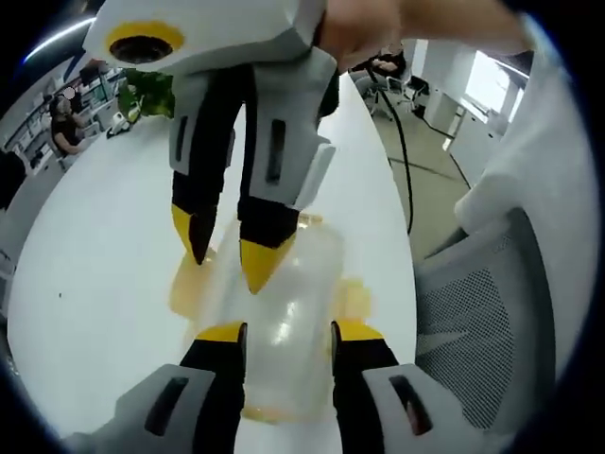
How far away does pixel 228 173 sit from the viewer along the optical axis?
1.074ft

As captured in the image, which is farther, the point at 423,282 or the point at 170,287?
the point at 423,282

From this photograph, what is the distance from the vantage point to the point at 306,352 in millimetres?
180

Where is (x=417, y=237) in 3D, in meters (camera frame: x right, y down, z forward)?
(0.827, 0.064, 1.212)

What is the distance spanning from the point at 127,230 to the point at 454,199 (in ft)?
7.119

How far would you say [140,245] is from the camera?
0.237 m

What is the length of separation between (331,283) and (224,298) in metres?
0.125

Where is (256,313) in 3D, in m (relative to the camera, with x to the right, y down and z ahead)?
(-0.045, 0.093, 0.202)

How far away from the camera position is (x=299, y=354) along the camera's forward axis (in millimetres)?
179

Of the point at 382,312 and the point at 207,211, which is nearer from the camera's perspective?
the point at 207,211

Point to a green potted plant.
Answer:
(146, 90)

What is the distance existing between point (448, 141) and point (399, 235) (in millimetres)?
3185

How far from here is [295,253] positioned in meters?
0.247

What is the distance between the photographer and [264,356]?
17.5cm

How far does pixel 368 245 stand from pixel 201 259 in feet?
0.679

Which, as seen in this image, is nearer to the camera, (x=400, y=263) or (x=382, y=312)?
(x=382, y=312)

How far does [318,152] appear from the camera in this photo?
71 millimetres

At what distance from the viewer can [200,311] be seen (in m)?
0.196

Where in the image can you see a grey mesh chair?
(473, 340)

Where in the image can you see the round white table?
(95,255)
